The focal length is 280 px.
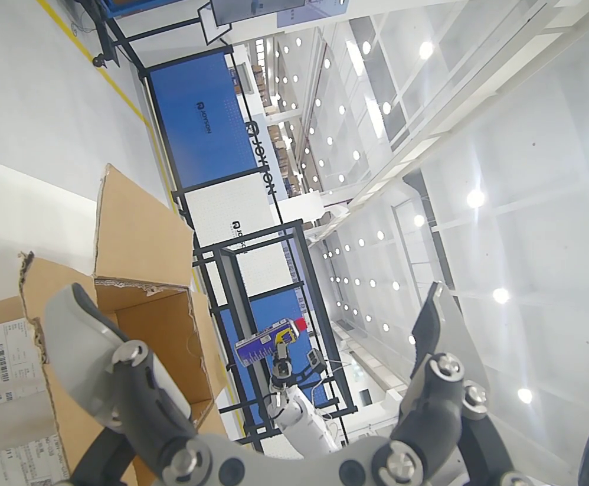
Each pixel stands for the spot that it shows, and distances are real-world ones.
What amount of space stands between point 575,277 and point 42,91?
5966 mm

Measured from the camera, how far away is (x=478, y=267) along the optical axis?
15.918ft

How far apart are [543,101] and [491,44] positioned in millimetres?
1122

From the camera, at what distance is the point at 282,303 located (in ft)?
10.69

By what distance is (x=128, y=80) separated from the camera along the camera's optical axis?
9.833ft

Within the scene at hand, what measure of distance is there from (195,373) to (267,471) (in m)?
0.54

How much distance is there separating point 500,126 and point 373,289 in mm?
4010

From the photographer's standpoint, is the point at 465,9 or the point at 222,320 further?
the point at 465,9

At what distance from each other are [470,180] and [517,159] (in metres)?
0.72

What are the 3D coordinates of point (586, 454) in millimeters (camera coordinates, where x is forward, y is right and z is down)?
(392, 491, 348)

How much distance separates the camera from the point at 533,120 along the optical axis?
13.767ft

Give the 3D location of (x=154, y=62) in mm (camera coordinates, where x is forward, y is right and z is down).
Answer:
(3433, -1640, -2124)

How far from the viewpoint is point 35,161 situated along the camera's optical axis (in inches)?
51.11

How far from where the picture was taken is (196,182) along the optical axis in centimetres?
333.7

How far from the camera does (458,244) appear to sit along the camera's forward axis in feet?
16.82

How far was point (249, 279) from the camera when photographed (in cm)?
333.7

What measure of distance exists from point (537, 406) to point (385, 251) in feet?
12.80

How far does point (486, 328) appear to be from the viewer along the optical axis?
4.76 m

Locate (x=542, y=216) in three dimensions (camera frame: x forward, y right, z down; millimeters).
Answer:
(4094, 3677, -410)

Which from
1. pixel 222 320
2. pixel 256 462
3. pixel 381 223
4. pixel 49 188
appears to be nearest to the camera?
pixel 256 462

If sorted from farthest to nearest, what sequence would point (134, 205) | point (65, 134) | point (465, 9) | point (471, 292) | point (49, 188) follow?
point (471, 292)
point (465, 9)
point (65, 134)
point (49, 188)
point (134, 205)

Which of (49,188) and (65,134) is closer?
(49,188)
